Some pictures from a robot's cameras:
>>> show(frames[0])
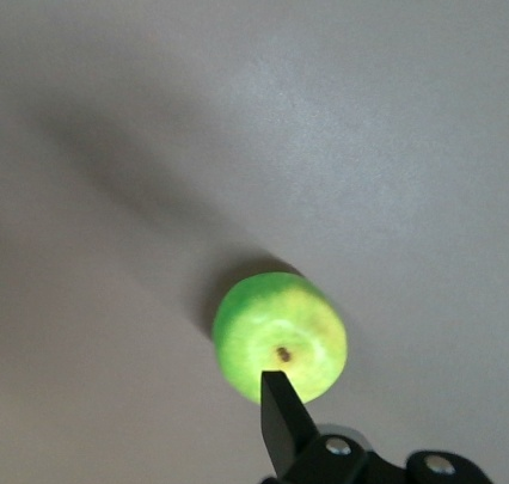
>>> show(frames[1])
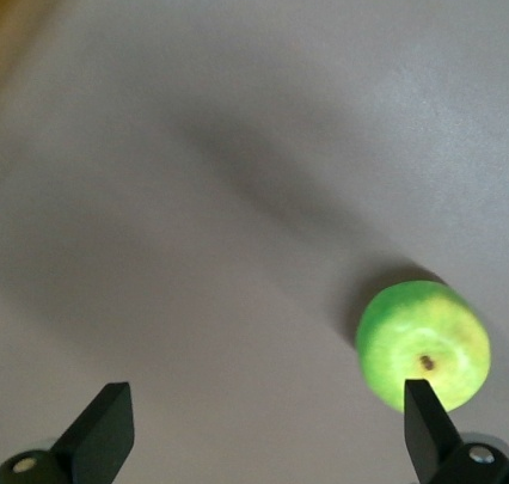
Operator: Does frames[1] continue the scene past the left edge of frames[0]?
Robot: Yes.
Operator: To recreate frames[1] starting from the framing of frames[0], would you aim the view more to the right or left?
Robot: Left.
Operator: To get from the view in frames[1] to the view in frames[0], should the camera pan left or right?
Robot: Right.
